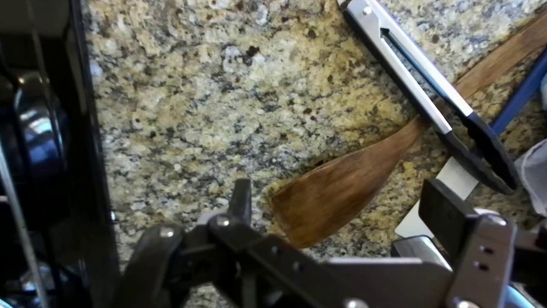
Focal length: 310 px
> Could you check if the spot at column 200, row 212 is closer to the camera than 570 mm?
Yes.
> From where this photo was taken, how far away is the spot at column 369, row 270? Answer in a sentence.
The camera is 92 mm from the spot at column 369, row 270.
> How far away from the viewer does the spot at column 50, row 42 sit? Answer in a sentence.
It's roughly 234 mm from the lens.
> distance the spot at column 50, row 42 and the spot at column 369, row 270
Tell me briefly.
Just about 269 mm.
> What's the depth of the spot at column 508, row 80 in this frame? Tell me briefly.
286 mm from the camera.
